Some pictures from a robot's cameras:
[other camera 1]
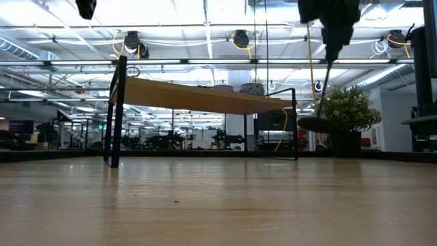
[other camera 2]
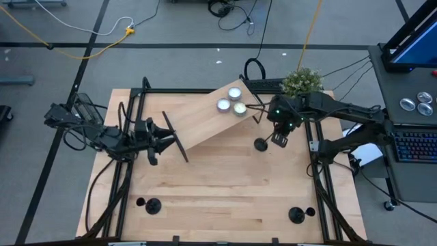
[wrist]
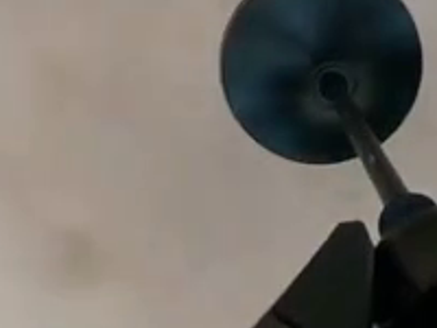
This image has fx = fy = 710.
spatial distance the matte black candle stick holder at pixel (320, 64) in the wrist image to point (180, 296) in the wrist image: 16.5 cm
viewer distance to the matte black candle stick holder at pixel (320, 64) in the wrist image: 19.9 cm
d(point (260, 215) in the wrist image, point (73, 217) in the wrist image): 8.8 cm
